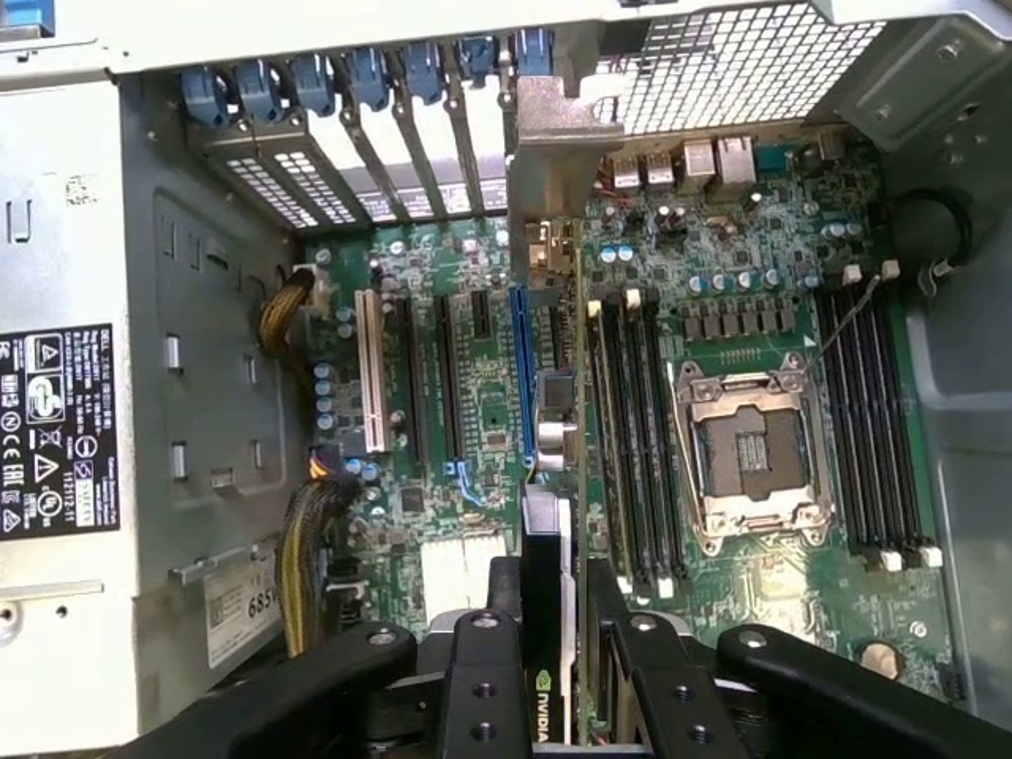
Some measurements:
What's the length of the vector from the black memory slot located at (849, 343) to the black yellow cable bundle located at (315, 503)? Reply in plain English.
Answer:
The distance is about 11.1 inches.
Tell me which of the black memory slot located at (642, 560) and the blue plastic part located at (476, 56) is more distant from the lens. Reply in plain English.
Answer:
The black memory slot, I'd say.
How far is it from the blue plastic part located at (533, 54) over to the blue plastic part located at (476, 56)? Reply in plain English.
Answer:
I'd say 0.8 inches.
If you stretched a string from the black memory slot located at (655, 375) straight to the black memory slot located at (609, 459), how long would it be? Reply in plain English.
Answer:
~2.0 inches
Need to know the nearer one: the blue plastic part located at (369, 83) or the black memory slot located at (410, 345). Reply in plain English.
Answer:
The blue plastic part is nearer.
